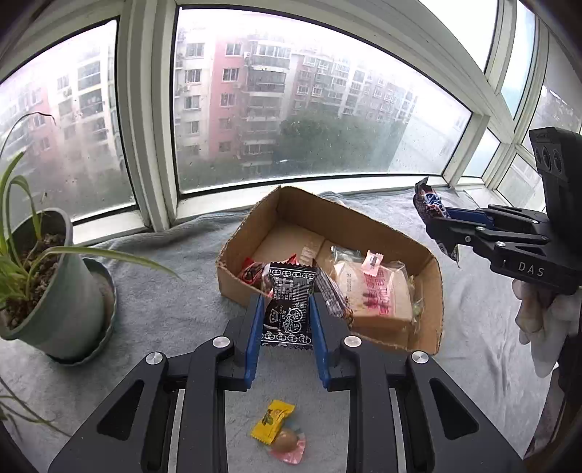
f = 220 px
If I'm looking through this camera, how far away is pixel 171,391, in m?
About 0.058 meters

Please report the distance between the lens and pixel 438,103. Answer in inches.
About 15.2 inches

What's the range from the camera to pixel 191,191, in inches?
About 12.7 inches

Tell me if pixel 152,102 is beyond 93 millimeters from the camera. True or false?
True

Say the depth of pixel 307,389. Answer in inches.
About 7.6 inches

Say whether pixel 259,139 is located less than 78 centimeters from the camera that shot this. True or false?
True

